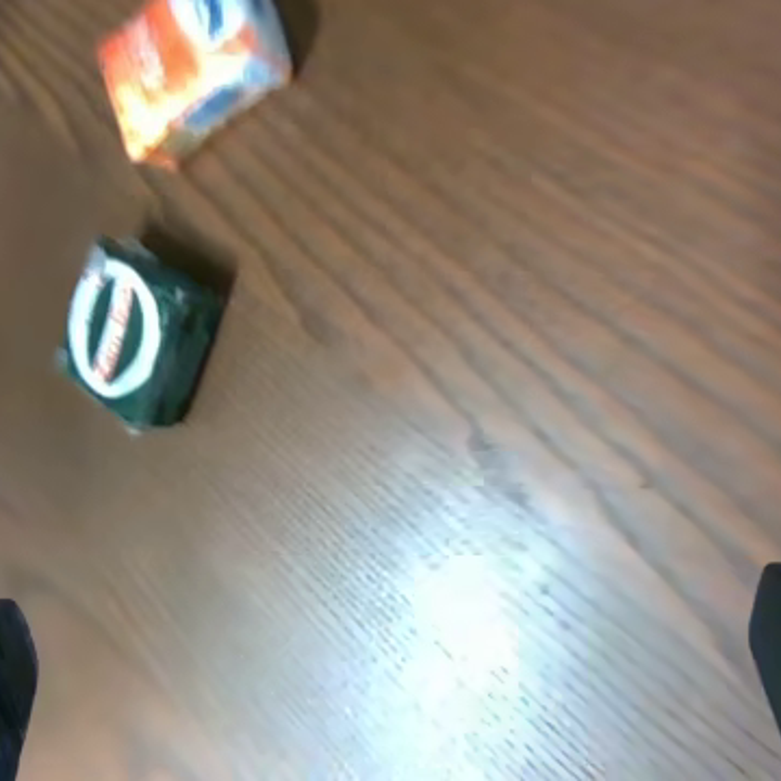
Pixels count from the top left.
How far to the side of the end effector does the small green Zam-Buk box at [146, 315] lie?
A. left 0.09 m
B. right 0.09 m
A. left 0.09 m
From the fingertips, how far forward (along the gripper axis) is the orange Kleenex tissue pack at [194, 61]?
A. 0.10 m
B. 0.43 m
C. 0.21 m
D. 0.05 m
C. 0.21 m
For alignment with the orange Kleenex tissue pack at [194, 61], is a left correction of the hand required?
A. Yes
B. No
A. Yes
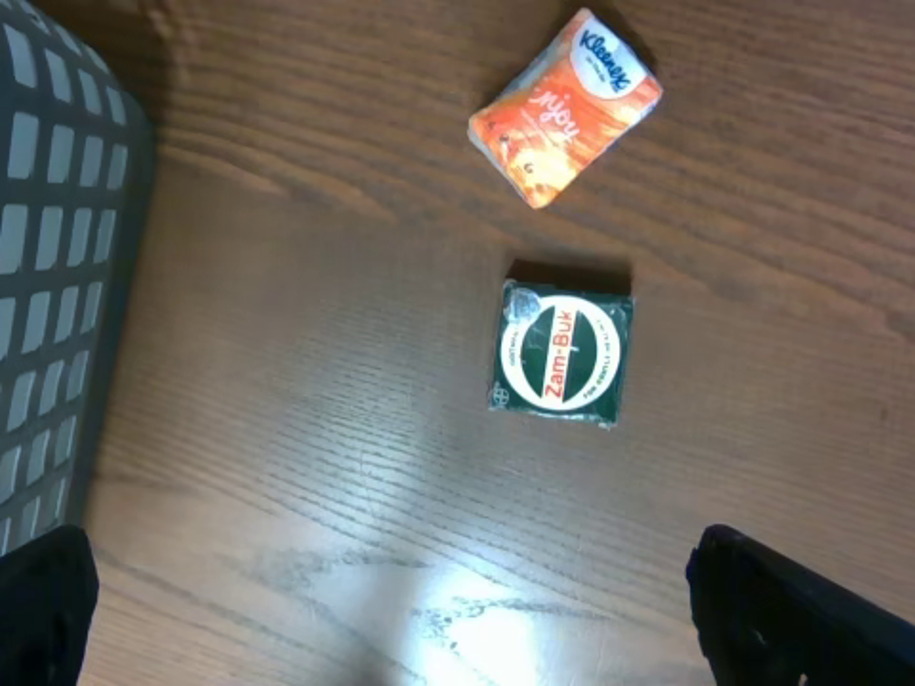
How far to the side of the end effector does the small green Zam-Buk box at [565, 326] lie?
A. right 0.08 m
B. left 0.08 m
A. right 0.08 m
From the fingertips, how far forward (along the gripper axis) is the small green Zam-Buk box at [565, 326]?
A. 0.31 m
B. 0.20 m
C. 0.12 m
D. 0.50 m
B. 0.20 m
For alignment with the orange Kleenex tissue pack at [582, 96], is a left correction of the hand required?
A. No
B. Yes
A. No
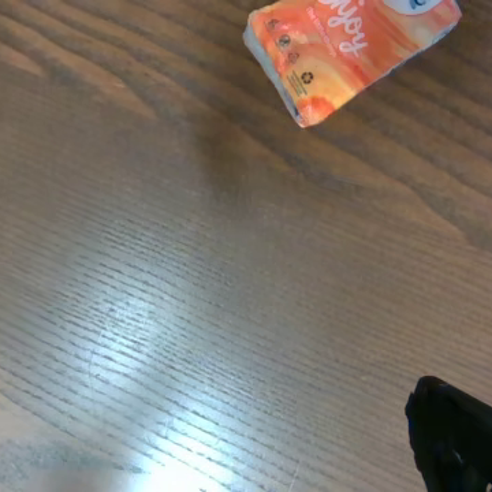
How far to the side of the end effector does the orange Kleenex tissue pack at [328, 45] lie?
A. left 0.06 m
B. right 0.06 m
B. right 0.06 m
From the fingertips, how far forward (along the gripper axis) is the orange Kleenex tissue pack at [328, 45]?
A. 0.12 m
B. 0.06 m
A. 0.12 m
